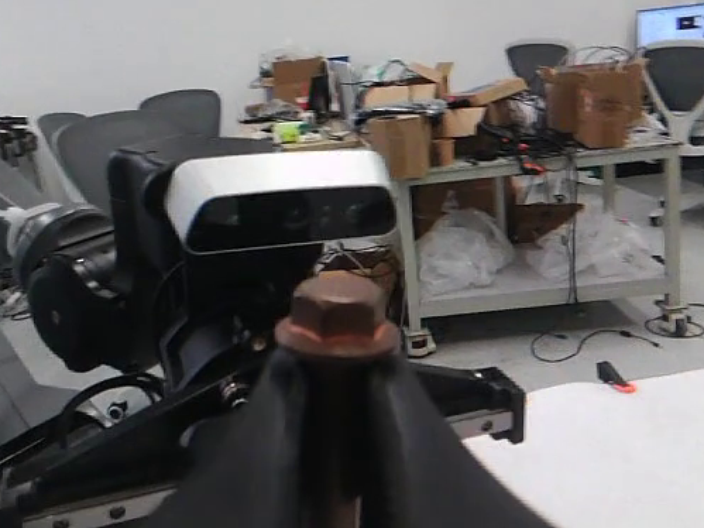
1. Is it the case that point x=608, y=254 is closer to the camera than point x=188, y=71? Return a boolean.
true
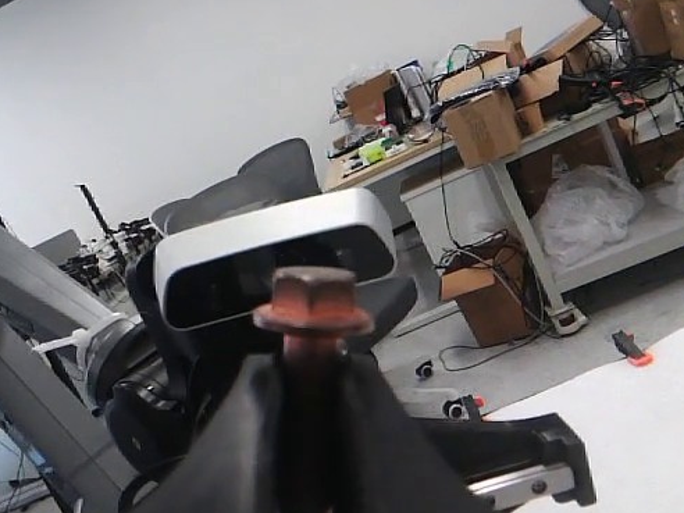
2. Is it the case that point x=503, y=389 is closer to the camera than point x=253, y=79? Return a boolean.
true
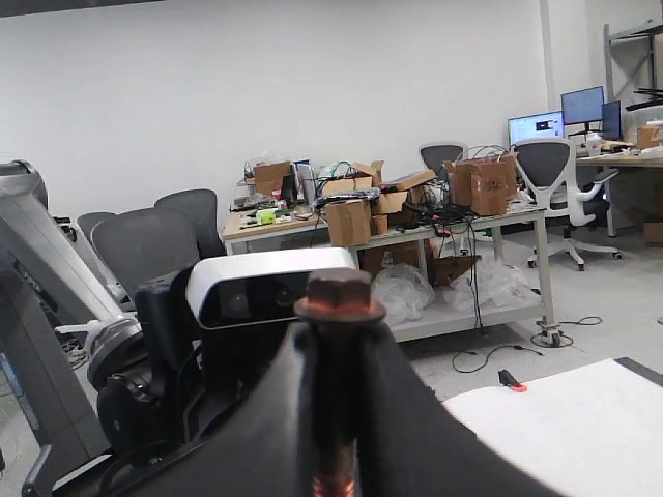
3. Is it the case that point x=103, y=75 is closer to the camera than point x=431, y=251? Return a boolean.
false
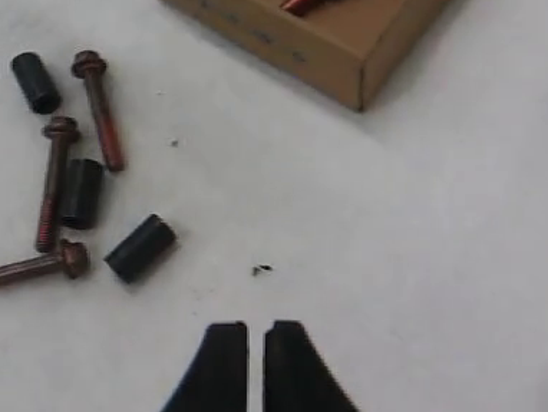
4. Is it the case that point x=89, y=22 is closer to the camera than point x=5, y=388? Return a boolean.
false
